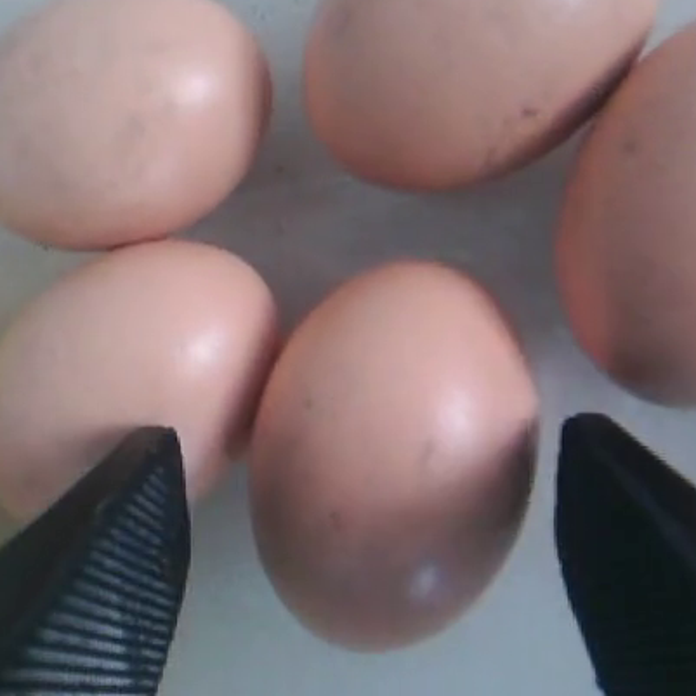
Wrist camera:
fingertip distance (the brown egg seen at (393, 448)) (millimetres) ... 12
